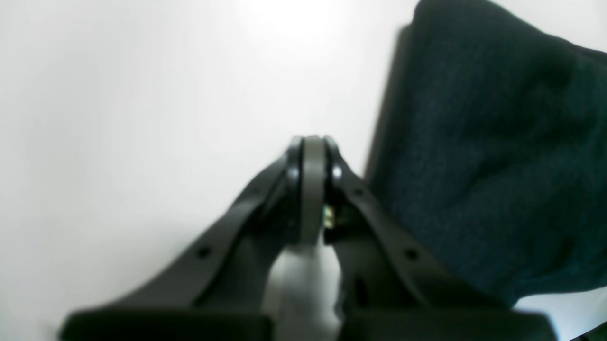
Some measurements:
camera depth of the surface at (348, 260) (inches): 3
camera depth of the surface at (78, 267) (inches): 5
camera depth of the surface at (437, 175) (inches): 5
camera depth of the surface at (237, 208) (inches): 3
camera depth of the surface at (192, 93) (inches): 4
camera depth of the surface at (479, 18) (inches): 5
